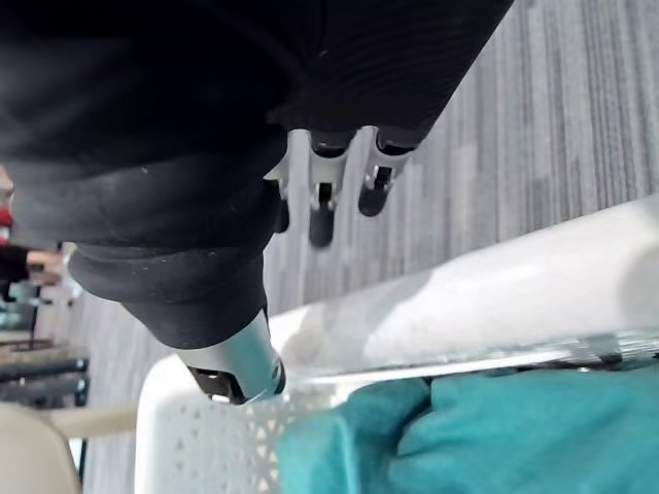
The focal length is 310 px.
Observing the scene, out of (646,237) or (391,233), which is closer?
(646,237)

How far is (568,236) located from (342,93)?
84mm

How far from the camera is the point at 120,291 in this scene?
0.061 metres

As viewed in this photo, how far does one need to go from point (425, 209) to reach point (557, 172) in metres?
0.238

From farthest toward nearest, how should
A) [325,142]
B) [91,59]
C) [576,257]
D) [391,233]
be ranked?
[391,233] → [325,142] → [576,257] → [91,59]

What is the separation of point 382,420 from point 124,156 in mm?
131

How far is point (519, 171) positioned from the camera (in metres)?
0.567

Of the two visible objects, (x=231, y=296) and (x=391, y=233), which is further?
(x=391, y=233)

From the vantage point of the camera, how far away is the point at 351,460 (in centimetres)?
12.6

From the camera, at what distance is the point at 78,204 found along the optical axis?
0.048m

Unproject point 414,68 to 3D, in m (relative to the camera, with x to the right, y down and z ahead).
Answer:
(0.020, -0.040, 0.065)

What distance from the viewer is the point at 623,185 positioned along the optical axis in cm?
46.2

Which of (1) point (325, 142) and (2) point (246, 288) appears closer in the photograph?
(2) point (246, 288)

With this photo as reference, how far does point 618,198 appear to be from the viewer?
464mm

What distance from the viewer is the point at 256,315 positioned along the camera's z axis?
88 mm

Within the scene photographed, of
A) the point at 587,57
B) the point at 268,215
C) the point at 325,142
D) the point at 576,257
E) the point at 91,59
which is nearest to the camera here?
the point at 91,59

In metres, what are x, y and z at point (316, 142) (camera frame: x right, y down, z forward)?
(-0.001, -0.049, 0.130)

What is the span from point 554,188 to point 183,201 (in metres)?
0.644

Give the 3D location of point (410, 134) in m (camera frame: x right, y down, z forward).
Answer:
(0.031, -0.043, 0.106)

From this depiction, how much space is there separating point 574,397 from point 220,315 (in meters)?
0.132

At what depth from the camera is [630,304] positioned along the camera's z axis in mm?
85

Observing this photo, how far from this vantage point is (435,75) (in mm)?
68

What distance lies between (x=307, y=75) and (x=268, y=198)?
0.082ft
